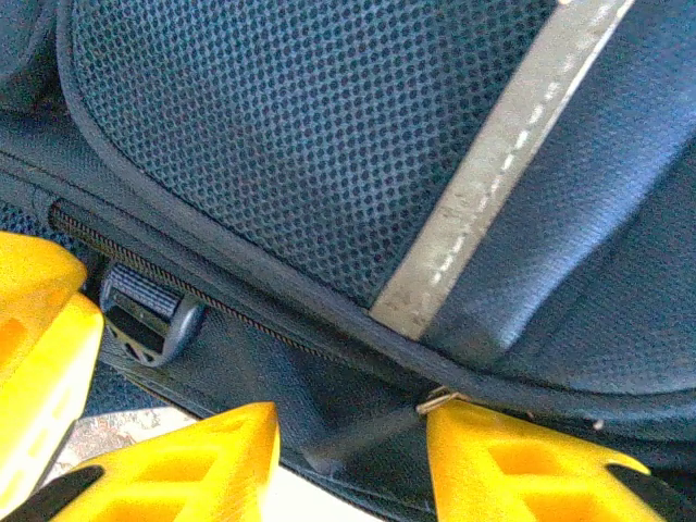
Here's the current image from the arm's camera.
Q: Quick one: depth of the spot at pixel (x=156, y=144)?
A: 0.093 metres
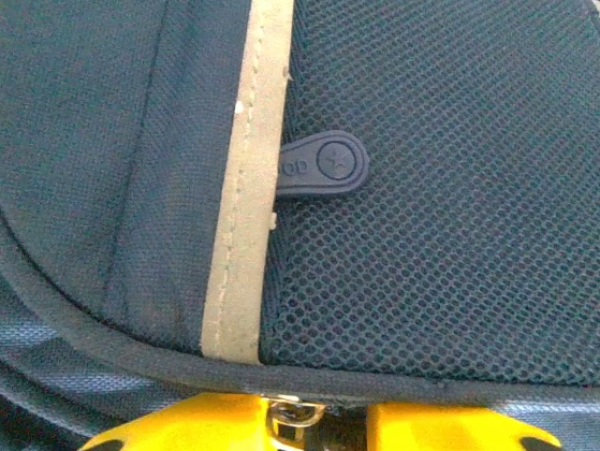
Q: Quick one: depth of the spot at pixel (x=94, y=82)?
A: 0.107 metres
